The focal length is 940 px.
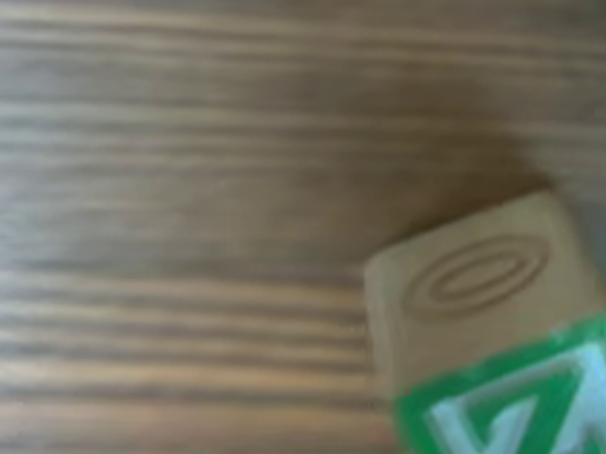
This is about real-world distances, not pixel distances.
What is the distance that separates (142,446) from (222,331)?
0.97 inches

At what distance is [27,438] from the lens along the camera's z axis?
5.93 inches

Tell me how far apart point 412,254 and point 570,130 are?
0.03 m

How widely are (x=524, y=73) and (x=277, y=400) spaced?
6.4 centimetres

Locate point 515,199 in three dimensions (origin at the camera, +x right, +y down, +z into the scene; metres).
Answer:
(0.030, -0.004, 0.131)

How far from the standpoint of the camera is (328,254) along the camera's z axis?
0.443 feet

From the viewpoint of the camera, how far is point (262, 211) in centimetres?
13.1

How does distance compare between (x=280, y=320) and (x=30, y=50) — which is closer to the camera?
(x=30, y=50)

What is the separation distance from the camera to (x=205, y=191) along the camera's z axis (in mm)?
129

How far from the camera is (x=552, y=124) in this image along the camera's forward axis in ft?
0.41

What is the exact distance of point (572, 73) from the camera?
0.12 metres

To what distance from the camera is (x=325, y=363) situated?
0.476 ft

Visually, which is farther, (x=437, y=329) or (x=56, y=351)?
(x=56, y=351)

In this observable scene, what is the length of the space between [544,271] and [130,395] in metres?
0.07

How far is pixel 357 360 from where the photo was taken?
14.5 centimetres

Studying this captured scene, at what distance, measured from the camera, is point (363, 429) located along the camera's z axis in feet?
0.50

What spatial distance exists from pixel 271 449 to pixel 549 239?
6.0cm

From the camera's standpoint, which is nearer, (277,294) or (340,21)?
(340,21)

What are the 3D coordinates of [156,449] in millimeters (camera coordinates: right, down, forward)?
(-21, 34, 153)

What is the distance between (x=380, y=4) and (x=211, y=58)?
22 millimetres

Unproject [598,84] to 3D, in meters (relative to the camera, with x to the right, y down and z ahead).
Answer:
(0.040, -0.019, 0.121)
